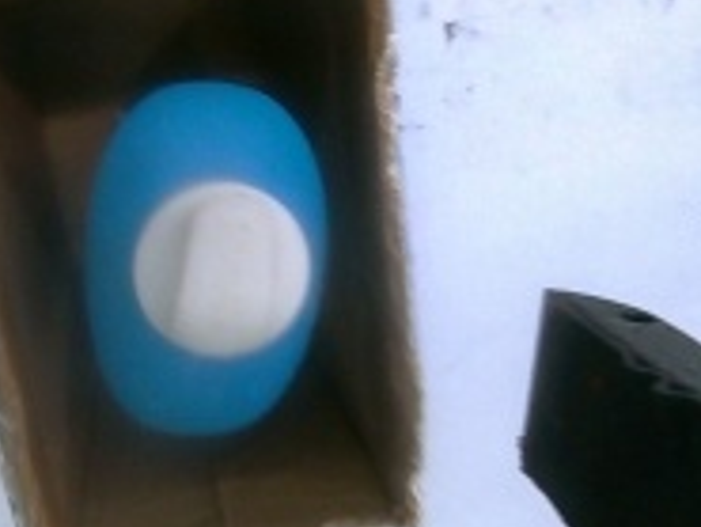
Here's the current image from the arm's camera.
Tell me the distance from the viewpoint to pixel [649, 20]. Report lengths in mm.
381
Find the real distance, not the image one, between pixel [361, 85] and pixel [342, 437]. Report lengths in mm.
105
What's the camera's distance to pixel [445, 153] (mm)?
372
